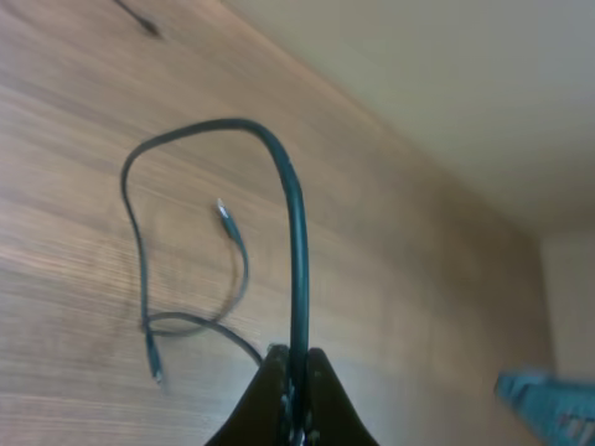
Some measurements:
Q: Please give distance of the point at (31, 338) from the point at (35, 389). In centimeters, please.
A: 3.6 cm.
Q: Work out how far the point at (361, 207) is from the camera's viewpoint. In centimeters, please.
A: 57.8 cm.
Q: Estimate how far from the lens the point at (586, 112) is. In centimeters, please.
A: 59.3 cm.
